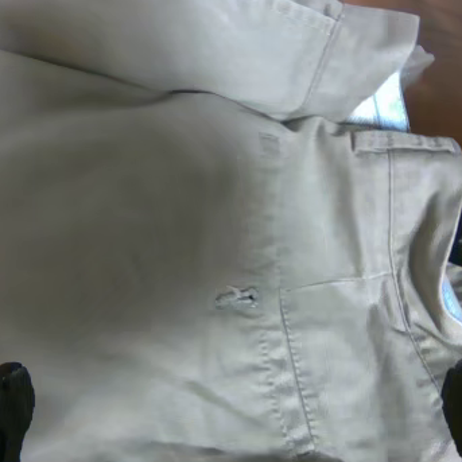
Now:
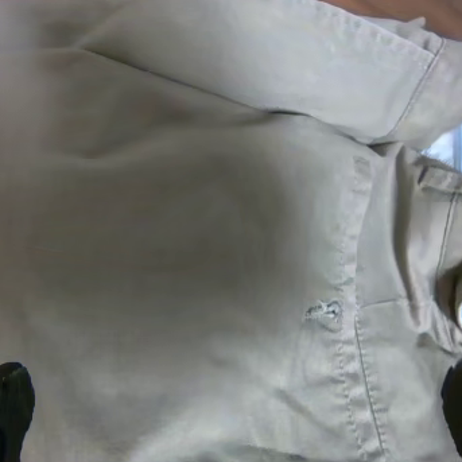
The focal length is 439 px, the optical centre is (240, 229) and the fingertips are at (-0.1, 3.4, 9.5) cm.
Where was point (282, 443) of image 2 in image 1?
[194, 437]
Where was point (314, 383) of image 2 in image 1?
[232, 372]
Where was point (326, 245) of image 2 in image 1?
[237, 229]
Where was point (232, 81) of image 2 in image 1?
[121, 60]
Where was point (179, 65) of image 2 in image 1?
[61, 46]
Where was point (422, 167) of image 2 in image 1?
[349, 135]
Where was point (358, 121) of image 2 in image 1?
[266, 96]
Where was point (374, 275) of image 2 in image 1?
[303, 256]
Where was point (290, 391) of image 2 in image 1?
[203, 382]
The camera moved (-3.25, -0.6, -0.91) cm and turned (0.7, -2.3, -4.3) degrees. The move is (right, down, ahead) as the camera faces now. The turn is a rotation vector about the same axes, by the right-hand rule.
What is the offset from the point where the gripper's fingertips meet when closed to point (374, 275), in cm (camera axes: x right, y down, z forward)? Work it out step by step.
Match in image 1: (303, 256)
Lens distortion: small
Without the rotation = (303, 256) rotated by (-0.7, 2.3, 4.3) degrees = (319, 267)
Shift in x = 319 - 374 = -55 px
Pixels from centre = 319 - 240 = 79 px
Depth = (focal length · move right - pixels from centre · move ahead) / shift = (439 · (-3.25) - 79 · (-0.91)) / (-55) = (-1426.75 - (-71.89)) / (-55) = -1354.86 / (-55) = 24.6 cm
Right of the camera = (x - centre x) · depth / focal length = (374 - 240) · 24.6 / 439 = 7.5 cm
Down from the camera = (y - centre y) · depth / focal length = (275 - 229) · 24.6 / 439 = 2.6 cm
Offset = (right, down, depth) - fingertips = (7.5, 2.6, 24.6) - (-0.1, 3.4, 9.5) = (7.6, -0.8, 15.1) cm
Between the fingers? no
